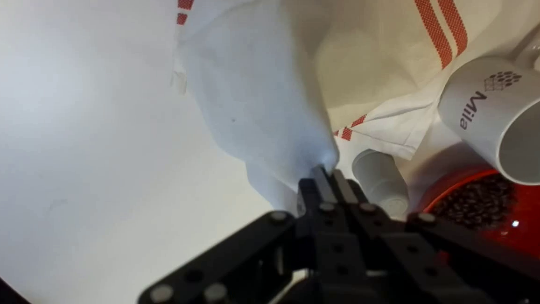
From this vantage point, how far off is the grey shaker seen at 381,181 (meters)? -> approximately 0.336 metres
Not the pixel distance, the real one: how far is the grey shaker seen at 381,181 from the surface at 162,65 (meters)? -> approximately 0.238 metres
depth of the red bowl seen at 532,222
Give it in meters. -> approximately 0.372 metres
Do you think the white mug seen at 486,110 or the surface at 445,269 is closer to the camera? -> the surface at 445,269
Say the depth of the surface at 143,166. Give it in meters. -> approximately 0.376 metres
